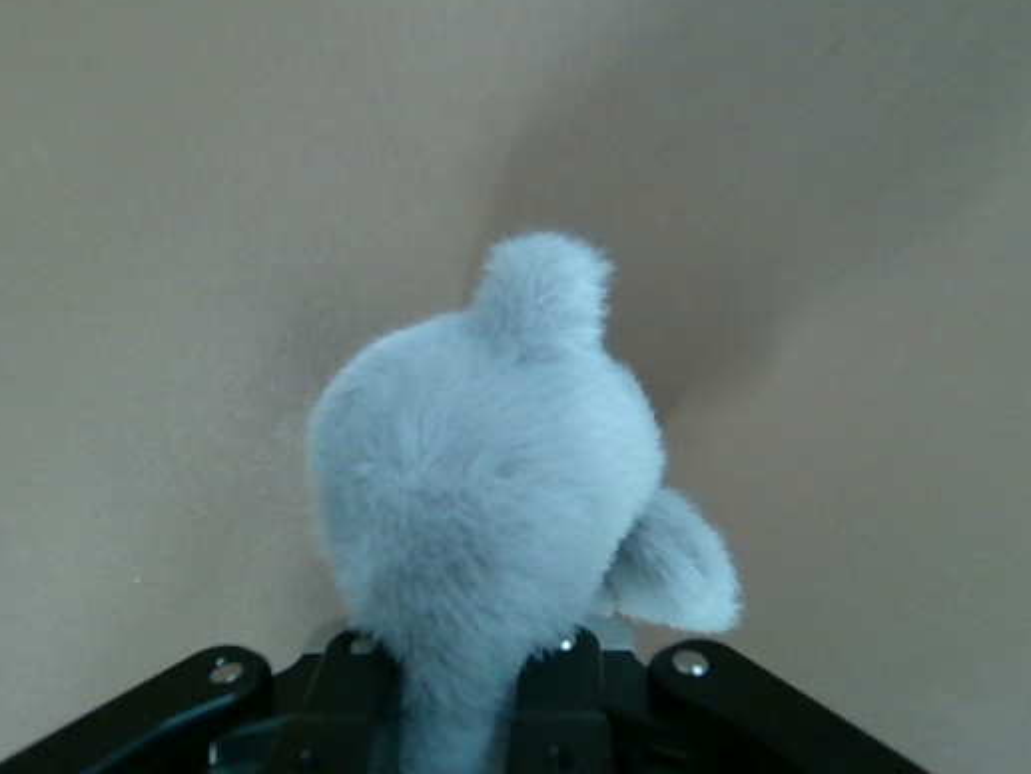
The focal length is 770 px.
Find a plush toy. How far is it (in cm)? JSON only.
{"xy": [497, 509], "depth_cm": 12.7}
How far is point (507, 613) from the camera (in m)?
0.116
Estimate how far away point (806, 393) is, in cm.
22.7
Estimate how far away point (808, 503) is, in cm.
23.5
